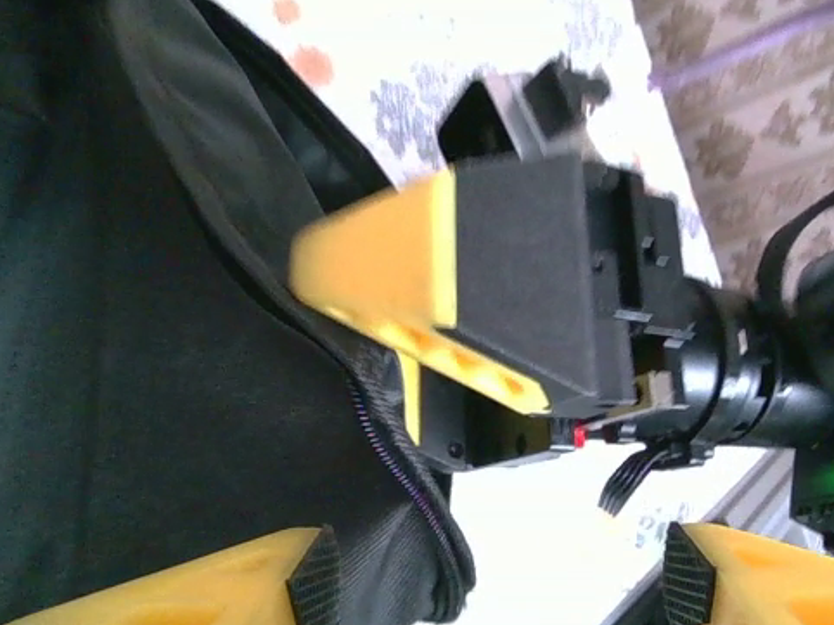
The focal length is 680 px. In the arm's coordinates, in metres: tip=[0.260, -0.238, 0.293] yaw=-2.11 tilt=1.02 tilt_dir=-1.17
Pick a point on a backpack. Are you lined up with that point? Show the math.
Backpack: pixel (144, 411)
Going straight down, the gripper lands at: (59, 539)
Gap right in the picture ≈ -0.010 m, ignoring height (the point only appears right of the landing spot because of the viewpoint)
Gap up in the picture ≈ 0.037 m
Picture right, in the arm's axes = (cos(yaw), sin(yaw)) = (cos(-2.11), sin(-2.11)) = (-0.513, -0.858)
Picture up, in the arm's axes = (-sin(yaw), cos(yaw)) = (0.858, -0.513)
Move = gap right × picture right + gap up × picture up = -0.010 × (-0.513, -0.858) + 0.037 × (0.858, -0.513) = (0.037, -0.010) m
Goal = tip + move = (0.260, -0.238) + (0.037, -0.010) = (0.297, -0.248) m
Length of the move = √(0.037² + (-0.010)²) = 0.038 m
Lined up (within 0.02 m)? 0.038 ≥ 0.02, so no
